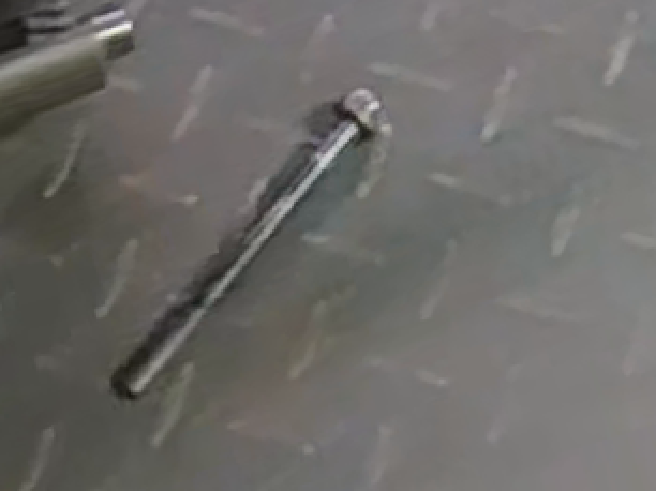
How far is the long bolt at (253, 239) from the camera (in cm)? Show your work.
Edges: (376, 96), (110, 385)
Physical span: about 10.8 cm
Span in pixels = sqrt((376 - 110)^2 + (385 - 96)^2) = 393 px
Focal length: about 1540 px
Distance = focal length * physical span / span in pixels = 1540 * 10.8 / 393 = 42.3 cm
